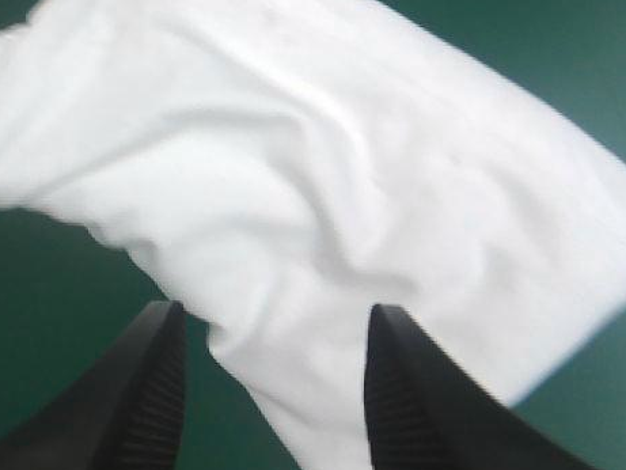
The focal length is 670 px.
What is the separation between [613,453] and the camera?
258 mm

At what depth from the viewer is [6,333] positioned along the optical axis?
1.059 feet

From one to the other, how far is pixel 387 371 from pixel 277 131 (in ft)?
0.63

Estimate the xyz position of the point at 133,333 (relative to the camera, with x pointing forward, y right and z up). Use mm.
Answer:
(104, -28, -15)

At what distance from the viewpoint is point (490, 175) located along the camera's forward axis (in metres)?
0.27

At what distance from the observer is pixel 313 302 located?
28.6 centimetres

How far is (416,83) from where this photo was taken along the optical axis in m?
0.28

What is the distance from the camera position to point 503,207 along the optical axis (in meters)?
0.27

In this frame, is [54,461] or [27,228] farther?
[27,228]

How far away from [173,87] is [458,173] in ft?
0.42

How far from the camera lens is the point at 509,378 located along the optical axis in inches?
10.52

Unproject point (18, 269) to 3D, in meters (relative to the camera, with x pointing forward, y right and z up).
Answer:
(0.322, -0.143, -0.017)

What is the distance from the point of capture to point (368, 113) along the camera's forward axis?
0.917 ft

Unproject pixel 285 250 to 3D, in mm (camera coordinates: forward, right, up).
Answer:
(290, -12, -7)

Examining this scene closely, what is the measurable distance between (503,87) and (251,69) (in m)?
0.10

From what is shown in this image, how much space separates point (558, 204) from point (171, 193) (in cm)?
15.7

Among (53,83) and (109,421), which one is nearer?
(109,421)

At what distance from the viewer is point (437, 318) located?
0.27 m

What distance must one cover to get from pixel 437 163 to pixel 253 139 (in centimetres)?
7.8

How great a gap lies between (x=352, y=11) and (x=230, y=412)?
7.12 inches
